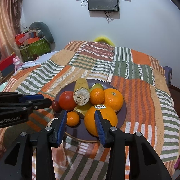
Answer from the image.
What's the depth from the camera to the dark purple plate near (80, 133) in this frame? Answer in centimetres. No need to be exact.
17 centimetres.
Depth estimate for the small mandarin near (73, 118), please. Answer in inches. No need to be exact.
7 inches.
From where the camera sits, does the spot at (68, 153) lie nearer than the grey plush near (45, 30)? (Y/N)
Y.
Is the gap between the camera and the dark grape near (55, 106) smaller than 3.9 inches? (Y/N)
N.
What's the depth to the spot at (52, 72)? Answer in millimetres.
342 millimetres.
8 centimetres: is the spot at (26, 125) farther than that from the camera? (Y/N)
Y.
